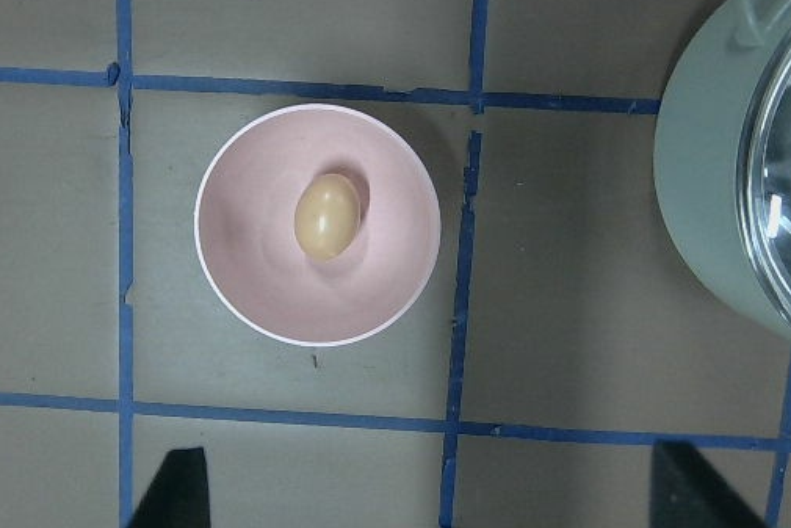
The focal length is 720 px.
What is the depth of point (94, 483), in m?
0.545
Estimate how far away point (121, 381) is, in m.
0.531
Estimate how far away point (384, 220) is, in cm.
49.4
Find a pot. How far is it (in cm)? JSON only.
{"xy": [708, 187], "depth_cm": 39.7}
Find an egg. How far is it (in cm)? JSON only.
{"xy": [328, 216], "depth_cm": 46.8}
